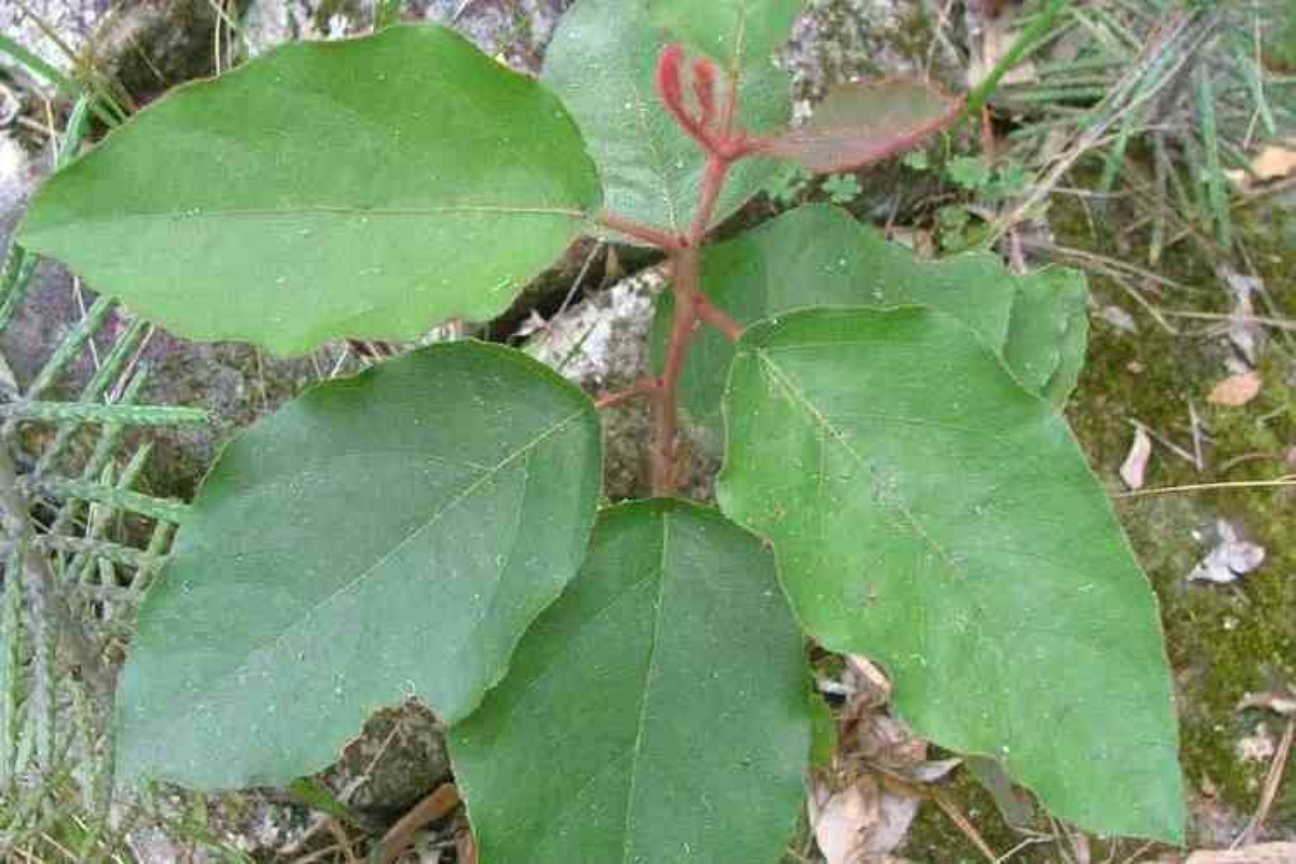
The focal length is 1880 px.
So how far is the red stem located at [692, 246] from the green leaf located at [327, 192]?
Roughly 8.4 centimetres in a straight line.

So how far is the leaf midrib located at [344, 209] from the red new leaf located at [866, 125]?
Roughly 10.8 centimetres in a straight line.

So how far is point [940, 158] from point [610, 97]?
Roughly 18.8 centimetres in a straight line.

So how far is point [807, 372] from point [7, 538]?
Roughly 18.0 centimetres in a straight line.

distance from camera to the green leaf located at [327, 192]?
Depth: 38.6 centimetres.

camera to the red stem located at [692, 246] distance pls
About 42.1 centimetres from the camera.

